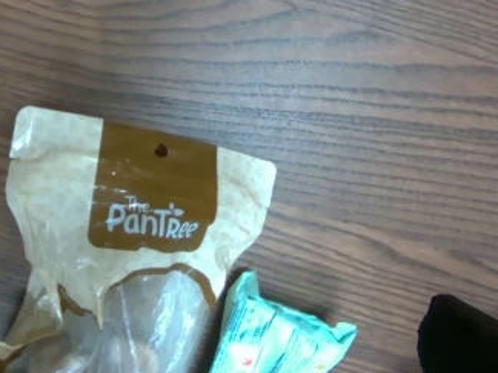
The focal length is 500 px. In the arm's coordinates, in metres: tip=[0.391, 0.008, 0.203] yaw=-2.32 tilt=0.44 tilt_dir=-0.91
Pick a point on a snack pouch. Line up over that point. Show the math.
Snack pouch: at (139, 201)
Going straight down, the gripper lands at: (154, 201)
Offset right in the image ~ -0.008 m
Offset up in the image ~ 0.000 m
Image right, in the arm's axes = (cos(yaw), sin(yaw)) = (cos(-2.32), sin(-2.32)) = (-0.681, -0.732)
Image up, in the arm's axes = (-sin(yaw), cos(yaw)) = (0.732, -0.681)
Move = offset right * image right + offset up * image up = -0.008 * (-0.681, -0.732) + 0.000 * (0.732, -0.681) = (0.005, 0.006) m
Goal = tip + move = (0.391, 0.008) + (0.005, 0.006) = (0.396, 0.014) m
Distance to move = sqrt(0.005**2 + 0.006**2) = 0.008 m
Lined up to begin with (within 0.02 m)? 0.008 < 0.02, so yes
